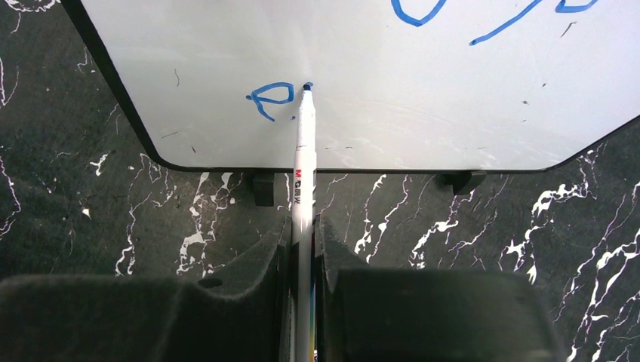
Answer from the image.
The camera is separated from the black-framed white whiteboard @ (x=453, y=90) by 0.16 metres.
In terms of distance to the camera, between the spot at (x=583, y=310) and the spot at (x=180, y=177) the larger belongs to the spot at (x=583, y=310).
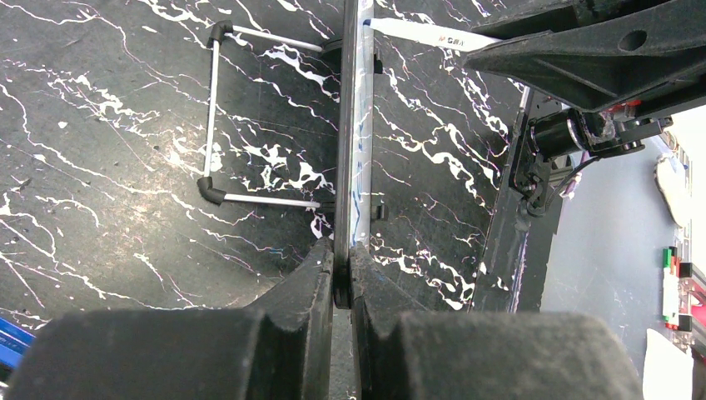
The camera is separated from the spot at (x=545, y=265) by 0.49 metres.
In terms of distance to the camera, between the spot at (x=616, y=160) and the spot at (x=45, y=135) the larger belongs to the spot at (x=616, y=160).
